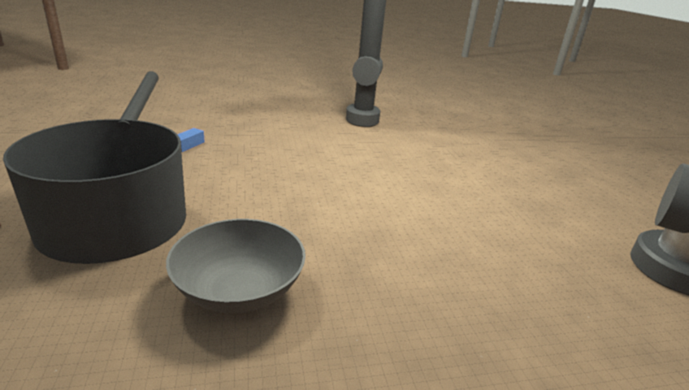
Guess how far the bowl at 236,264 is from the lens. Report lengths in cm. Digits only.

55.3

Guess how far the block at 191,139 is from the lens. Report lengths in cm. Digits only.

84.9

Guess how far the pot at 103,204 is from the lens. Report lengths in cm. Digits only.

50.6

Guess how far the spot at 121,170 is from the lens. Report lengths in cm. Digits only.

68.6

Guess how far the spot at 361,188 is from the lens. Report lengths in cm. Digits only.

77.1

